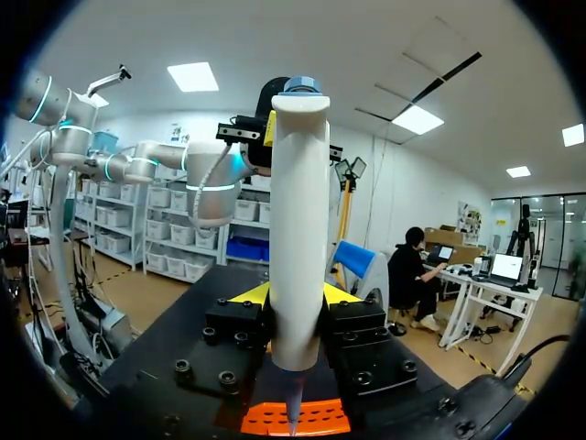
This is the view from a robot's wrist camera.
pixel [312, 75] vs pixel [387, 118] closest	pixel [312, 75]
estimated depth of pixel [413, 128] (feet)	8
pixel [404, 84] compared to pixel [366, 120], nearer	pixel [404, 84]
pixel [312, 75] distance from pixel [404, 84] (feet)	3
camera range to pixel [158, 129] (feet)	8
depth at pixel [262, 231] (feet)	9
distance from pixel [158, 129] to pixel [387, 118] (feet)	12
